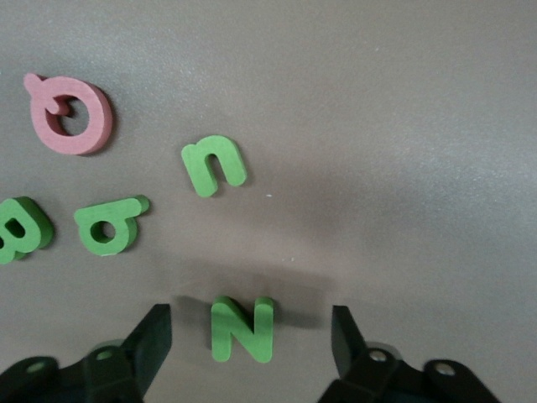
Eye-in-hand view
Moving a pointer rightward across the image, is the small green toy letter at pixel (230,322) reached after the pink letter at pixel (49,92)? -> Yes.
To help someone find the pink letter at pixel (49,92), should I tell them to look right of the small green toy letter at pixel (230,322) in the image? -> No.
